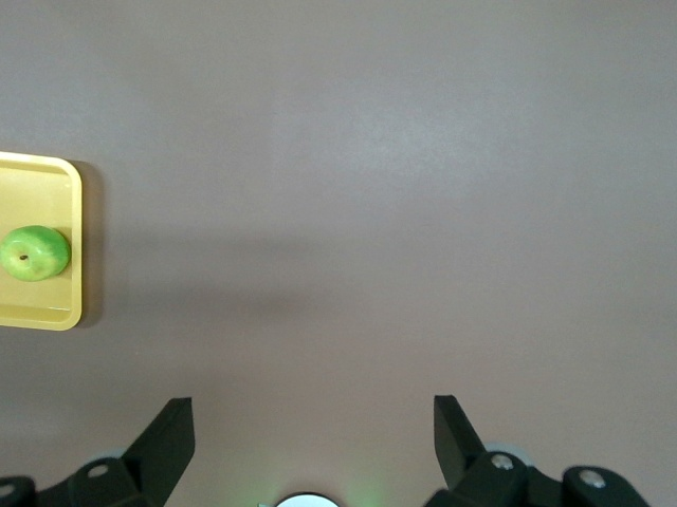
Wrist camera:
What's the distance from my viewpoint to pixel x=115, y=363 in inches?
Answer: approx. 26.6 inches
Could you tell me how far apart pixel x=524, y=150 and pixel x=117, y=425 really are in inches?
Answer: approx. 31.6 inches
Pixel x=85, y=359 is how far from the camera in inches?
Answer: approx. 26.5 inches
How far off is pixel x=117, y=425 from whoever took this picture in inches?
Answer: approx. 27.4 inches
